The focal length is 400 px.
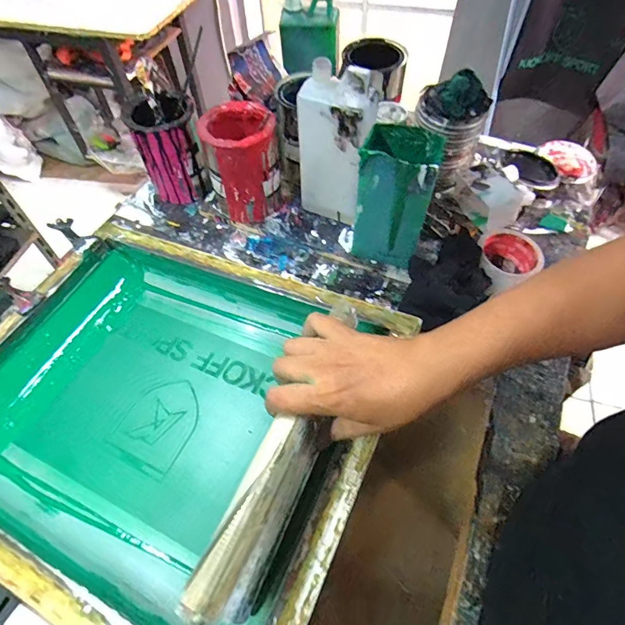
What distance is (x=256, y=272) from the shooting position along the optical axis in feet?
1.754

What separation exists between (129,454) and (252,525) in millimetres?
222

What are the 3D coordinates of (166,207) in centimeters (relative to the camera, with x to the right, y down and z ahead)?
(-25.8, -18.5, 70.2)

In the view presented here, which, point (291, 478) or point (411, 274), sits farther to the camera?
point (411, 274)

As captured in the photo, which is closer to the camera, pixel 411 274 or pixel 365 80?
pixel 365 80

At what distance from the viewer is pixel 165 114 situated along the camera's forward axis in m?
0.643

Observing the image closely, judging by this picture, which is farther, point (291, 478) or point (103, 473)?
point (103, 473)

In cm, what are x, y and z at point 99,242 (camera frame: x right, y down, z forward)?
(-32.1, -10.5, 59.8)

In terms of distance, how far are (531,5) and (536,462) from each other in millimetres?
1696

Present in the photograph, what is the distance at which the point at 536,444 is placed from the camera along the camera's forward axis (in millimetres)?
470

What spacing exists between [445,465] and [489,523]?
9.43 inches

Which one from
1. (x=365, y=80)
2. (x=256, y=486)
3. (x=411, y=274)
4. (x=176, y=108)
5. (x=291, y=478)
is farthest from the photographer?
(x=176, y=108)

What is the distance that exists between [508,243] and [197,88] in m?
1.811

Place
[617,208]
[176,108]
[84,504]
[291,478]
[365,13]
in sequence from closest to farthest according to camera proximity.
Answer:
[291,478] → [84,504] → [176,108] → [617,208] → [365,13]

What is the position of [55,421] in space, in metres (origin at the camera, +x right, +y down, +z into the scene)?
(-0.309, 0.131, 0.479)

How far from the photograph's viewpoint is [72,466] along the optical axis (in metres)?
0.442

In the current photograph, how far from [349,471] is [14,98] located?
2344mm

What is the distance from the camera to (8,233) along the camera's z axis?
1173mm

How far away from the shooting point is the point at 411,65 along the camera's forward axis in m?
2.092

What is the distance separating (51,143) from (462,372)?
8.120ft

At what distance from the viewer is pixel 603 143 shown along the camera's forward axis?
1.431 metres

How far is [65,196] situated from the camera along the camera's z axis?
1.898 m

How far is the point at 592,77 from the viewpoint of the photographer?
148.0 centimetres
